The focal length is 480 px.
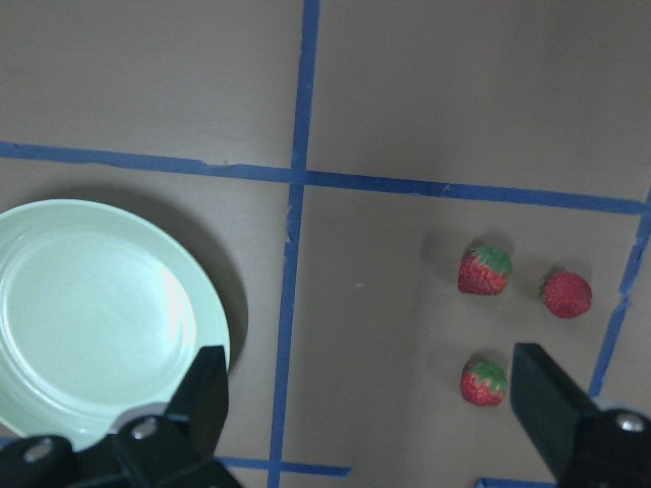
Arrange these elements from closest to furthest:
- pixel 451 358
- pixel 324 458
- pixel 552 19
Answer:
1. pixel 552 19
2. pixel 451 358
3. pixel 324 458

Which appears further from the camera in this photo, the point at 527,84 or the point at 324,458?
the point at 324,458

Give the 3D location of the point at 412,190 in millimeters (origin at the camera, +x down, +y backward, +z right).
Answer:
(-35, -316, 53)

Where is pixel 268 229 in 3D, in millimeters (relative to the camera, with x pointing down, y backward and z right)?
(-9, -325, -45)

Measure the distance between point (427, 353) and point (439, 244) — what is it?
85mm

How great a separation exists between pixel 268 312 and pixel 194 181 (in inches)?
4.15

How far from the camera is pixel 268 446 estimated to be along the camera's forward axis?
1.244 ft

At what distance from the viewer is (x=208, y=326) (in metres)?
0.333

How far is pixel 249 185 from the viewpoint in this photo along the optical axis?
0.316 meters

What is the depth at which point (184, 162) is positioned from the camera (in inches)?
12.30

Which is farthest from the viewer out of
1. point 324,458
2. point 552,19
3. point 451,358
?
point 324,458

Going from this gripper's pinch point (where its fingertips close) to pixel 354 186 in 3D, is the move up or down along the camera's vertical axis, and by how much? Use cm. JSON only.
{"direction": "up", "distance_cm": 7.6}

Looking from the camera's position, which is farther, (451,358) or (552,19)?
(451,358)

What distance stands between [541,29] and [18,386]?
17.08 inches

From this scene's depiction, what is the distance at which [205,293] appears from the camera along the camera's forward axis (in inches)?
12.75

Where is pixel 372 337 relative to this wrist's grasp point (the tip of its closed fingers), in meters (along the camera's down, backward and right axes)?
(0.031, -0.189, 0.018)

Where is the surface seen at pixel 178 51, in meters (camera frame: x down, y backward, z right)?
(-0.118, -0.292, -0.095)

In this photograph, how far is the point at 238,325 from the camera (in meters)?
0.347

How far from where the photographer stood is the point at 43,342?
346mm

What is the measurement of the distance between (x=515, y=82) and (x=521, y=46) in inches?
0.84

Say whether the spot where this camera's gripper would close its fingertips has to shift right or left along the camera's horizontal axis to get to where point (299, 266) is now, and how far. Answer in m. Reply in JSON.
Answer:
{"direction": "left", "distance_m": 0.035}

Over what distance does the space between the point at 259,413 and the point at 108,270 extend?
0.156 metres

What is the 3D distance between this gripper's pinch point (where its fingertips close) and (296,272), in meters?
0.180

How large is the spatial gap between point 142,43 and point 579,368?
377 mm

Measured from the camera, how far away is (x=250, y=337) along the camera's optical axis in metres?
0.350

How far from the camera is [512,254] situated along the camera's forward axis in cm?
32.9

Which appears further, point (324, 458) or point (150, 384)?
point (324, 458)
